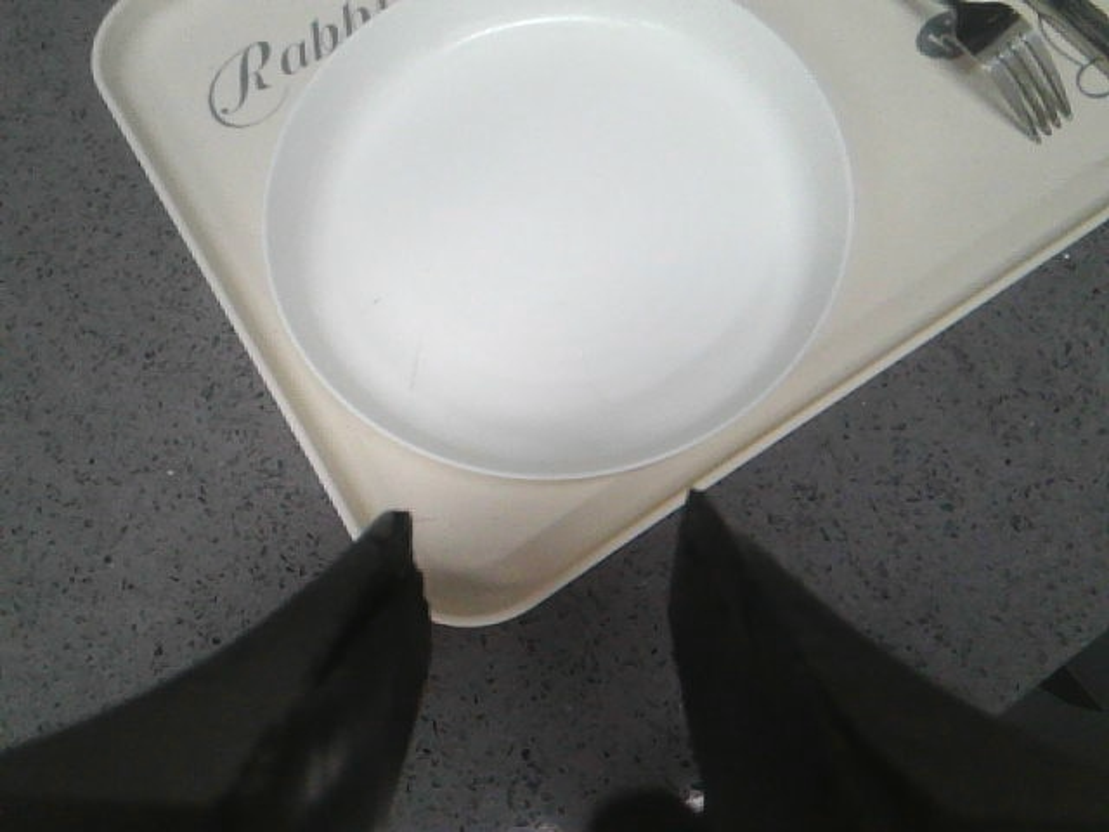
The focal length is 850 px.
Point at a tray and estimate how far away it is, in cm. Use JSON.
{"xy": [964, 207], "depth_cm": 27.8}
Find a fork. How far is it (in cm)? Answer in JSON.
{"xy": [1002, 42], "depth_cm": 28.7}
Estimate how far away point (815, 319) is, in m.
0.252
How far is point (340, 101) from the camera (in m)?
0.291
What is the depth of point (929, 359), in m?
0.263
